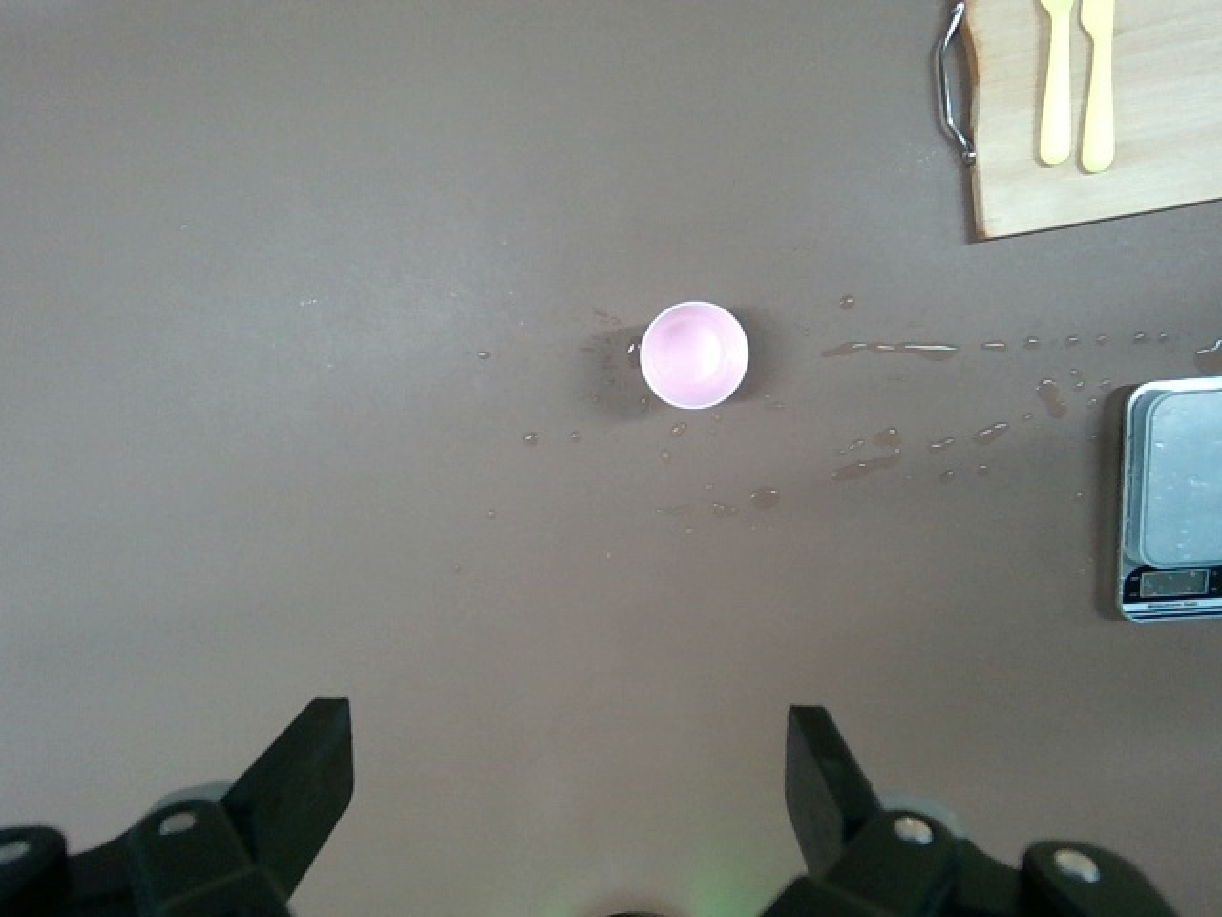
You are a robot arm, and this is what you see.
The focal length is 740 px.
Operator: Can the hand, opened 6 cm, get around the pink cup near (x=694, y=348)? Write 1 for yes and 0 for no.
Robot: 0
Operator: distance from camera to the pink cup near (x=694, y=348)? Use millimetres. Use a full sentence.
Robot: The distance from the camera to the pink cup near (x=694, y=348) is 592 mm.
